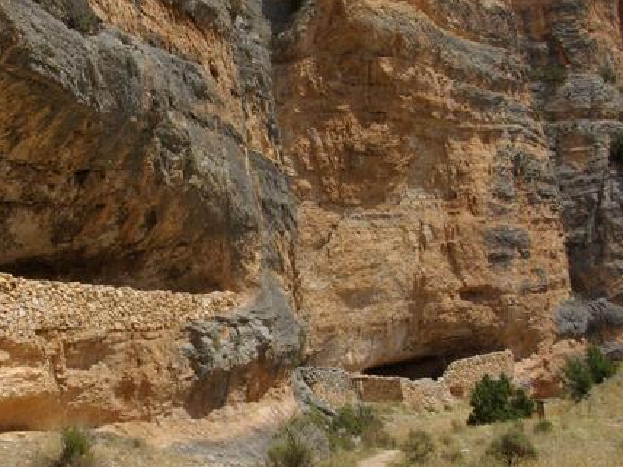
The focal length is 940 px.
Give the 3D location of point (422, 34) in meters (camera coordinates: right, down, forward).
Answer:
(3.17, -5.75, 27.44)

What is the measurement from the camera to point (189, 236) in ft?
53.0

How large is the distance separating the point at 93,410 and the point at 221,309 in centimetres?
392

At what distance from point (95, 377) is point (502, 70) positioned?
21.4m

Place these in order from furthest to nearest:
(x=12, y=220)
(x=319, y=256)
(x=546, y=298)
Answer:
(x=546, y=298) → (x=319, y=256) → (x=12, y=220)

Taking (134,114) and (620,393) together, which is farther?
(620,393)

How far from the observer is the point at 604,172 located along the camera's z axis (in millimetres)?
33888

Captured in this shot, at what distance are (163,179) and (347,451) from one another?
5.58 meters

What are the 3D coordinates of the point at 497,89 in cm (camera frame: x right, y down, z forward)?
(578, -455, 3030)

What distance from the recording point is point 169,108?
14993 millimetres

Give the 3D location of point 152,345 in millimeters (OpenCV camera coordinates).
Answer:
(-2405, 1693, 13998)

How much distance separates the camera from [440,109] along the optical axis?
2785cm

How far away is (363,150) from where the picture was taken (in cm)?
2624

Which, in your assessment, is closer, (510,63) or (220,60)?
(220,60)

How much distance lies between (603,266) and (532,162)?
4.79 metres

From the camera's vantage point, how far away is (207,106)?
16831mm

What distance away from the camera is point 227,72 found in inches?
745

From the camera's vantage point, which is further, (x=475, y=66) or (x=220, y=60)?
(x=475, y=66)

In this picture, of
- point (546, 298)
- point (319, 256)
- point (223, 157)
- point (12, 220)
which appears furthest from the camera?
point (546, 298)

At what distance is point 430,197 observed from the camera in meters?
27.7

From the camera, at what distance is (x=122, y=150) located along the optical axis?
13.9 metres

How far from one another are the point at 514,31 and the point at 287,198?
593 inches

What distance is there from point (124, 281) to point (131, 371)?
8.97 feet
